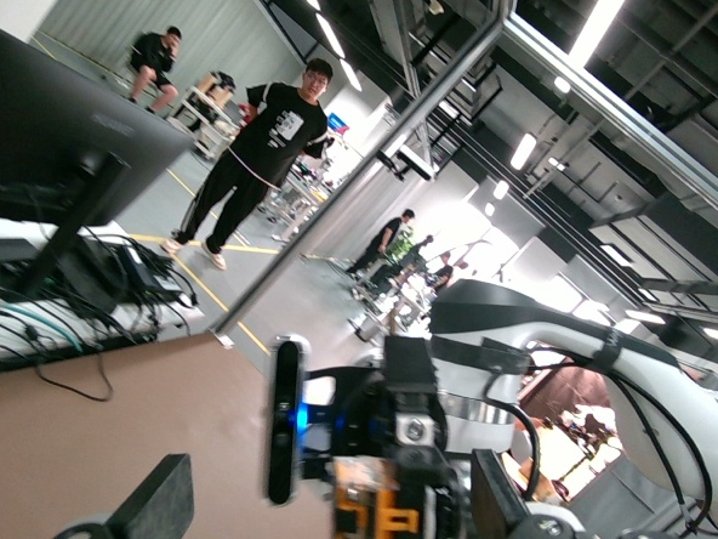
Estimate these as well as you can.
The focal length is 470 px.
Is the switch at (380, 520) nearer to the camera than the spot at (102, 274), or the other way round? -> the switch at (380, 520)
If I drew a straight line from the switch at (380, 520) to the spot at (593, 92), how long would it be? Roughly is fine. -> 1222 millimetres
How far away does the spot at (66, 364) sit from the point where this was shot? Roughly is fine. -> 865 millimetres
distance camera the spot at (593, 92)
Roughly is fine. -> 1148 millimetres
